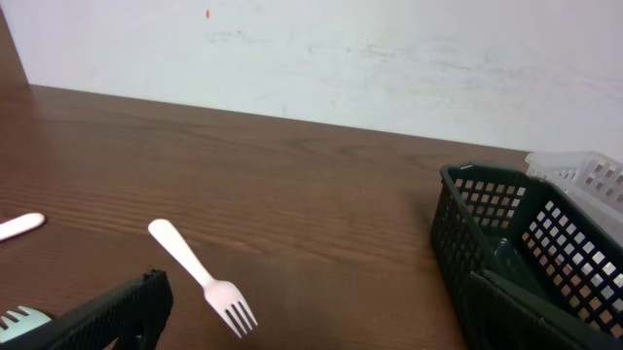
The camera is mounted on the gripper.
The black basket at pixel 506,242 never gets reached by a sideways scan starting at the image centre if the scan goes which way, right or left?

Left.

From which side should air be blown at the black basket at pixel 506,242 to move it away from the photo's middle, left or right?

Left.

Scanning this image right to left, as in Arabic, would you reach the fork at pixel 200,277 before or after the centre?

After.

